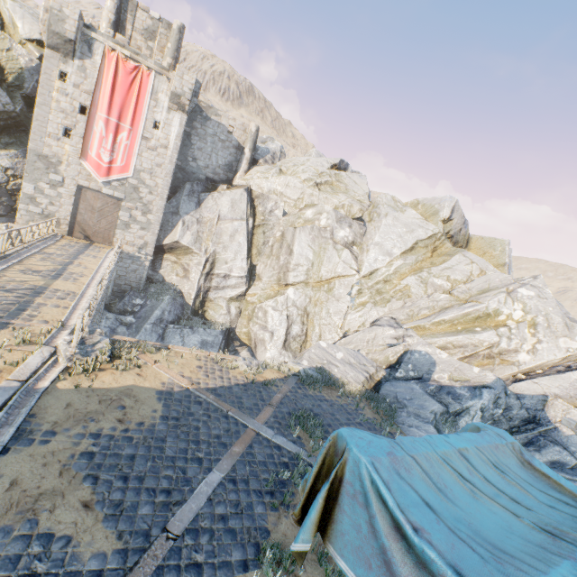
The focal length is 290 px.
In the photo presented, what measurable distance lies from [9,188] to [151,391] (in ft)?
76.9

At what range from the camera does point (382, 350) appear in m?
15.8

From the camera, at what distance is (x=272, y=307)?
2262cm

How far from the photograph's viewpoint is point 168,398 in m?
7.66

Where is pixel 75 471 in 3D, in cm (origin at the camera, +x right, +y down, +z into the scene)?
(-370, 318, 501)

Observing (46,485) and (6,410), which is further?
(6,410)

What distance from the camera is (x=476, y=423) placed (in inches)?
183

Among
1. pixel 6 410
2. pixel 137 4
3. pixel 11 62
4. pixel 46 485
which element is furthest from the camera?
pixel 137 4

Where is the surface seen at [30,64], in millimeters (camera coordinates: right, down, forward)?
(-17920, -15543, 20016)

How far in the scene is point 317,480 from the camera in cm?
338

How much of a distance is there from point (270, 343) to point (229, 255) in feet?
30.1

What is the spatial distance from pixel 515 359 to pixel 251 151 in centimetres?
2658

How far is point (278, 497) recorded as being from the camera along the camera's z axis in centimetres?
582

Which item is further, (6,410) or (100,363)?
(100,363)

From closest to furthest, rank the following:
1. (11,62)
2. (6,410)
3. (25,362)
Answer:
(6,410) → (25,362) → (11,62)

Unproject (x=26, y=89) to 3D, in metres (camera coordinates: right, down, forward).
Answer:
(-18.21, -13.82, 20.06)

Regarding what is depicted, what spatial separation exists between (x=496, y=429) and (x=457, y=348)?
38.1 feet

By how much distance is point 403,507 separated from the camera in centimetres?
247

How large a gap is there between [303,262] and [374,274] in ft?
18.6

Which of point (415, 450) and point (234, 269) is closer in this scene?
point (415, 450)

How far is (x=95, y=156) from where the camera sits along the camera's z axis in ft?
69.5

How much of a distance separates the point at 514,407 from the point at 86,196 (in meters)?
29.4

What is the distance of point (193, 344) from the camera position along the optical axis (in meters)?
22.3
